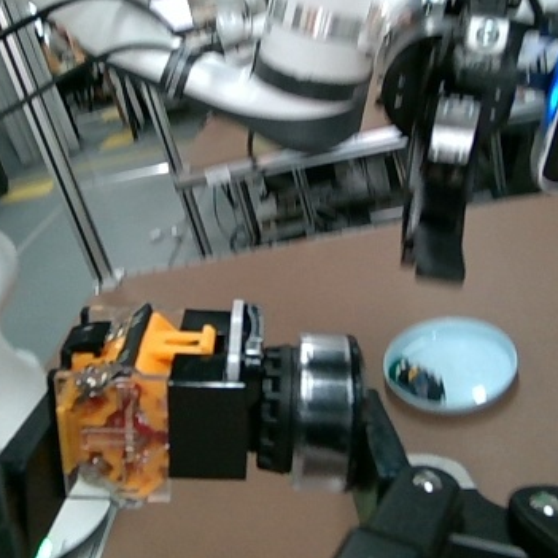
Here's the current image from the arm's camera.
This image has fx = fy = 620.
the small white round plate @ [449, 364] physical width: 7 in
